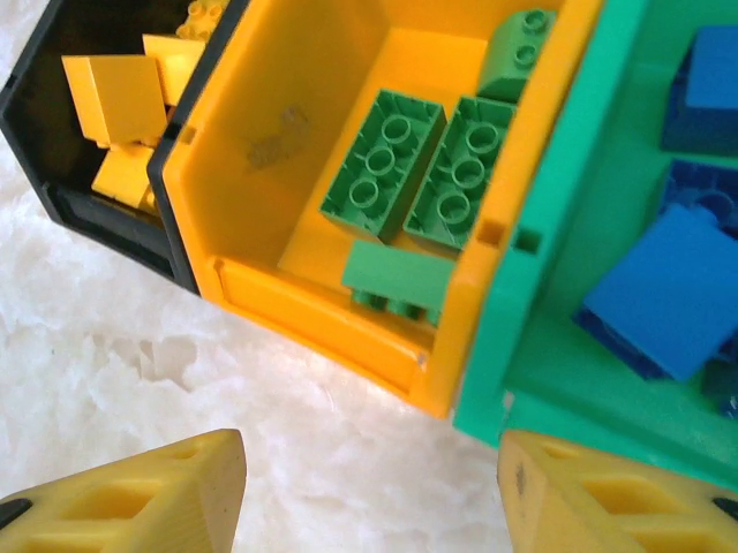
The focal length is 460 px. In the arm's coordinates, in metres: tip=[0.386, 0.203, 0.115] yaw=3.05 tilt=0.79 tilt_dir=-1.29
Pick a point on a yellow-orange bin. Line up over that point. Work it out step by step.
Yellow-orange bin: pixel (288, 196)
Spot straight below the gripper: (457, 431)
Offset right in the picture ~ -0.069 m
Offset up in the picture ~ 0.106 m
Picture right, in the arm's axes = (cos(yaw), sin(yaw)) = (cos(3.05), sin(3.05)) = (-0.996, 0.091)
Picture up, in the arm's axes = (-sin(yaw), cos(yaw)) = (-0.091, -0.996)
Move = offset right * picture right + offset up * picture up = -0.069 * (-0.996, 0.091) + 0.106 * (-0.091, -0.996) = (0.059, -0.112) m
Target = tip + move = (0.386, 0.203) + (0.059, -0.112) = (0.445, 0.091) m
Distance to move = sqrt(0.059**2 + (-0.112)**2) = 0.127 m
Lined up to begin with (within 0.02 m)? 0.127 >= 0.02, so no
